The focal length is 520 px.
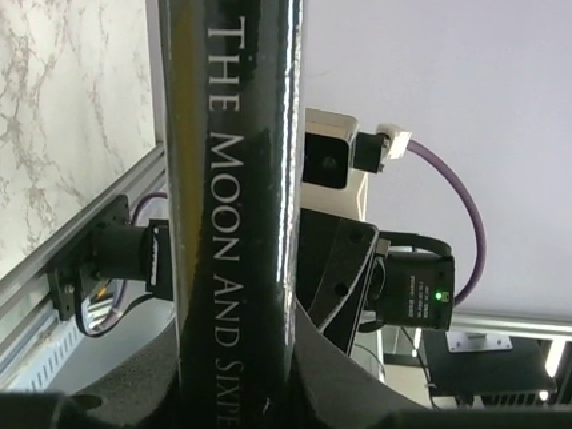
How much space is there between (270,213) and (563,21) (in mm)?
801

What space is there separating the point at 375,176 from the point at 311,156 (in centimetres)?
55.6

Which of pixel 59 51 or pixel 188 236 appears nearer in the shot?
pixel 188 236

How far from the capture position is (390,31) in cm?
75.6

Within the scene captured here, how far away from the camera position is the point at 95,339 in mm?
608

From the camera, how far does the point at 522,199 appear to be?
844mm

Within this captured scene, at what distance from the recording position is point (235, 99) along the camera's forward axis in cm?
6.7

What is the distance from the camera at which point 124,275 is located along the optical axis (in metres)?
0.574

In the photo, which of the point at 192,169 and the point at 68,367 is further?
the point at 68,367

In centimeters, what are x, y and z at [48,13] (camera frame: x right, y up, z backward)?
(-22.1, 18.7, -47.4)

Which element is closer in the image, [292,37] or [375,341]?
[292,37]

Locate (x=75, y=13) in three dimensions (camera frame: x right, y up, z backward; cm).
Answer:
(-21.6, 20.6, -52.4)

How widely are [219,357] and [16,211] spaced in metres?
0.422

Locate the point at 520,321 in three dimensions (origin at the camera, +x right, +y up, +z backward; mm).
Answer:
(404, -187, -928)

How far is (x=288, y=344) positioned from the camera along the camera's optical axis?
84 mm

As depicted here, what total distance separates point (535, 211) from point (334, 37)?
0.416 meters

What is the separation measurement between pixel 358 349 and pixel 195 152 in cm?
111.5

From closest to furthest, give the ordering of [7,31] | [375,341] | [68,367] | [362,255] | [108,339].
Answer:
[362,255] → [7,31] → [68,367] → [108,339] → [375,341]

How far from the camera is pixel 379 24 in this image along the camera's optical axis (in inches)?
29.66

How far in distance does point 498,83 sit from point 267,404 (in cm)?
78.5

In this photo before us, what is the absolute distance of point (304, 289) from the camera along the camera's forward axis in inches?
11.70

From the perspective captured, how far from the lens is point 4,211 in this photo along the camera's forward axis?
419 mm

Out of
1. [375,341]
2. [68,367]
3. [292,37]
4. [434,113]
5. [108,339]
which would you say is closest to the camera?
[292,37]
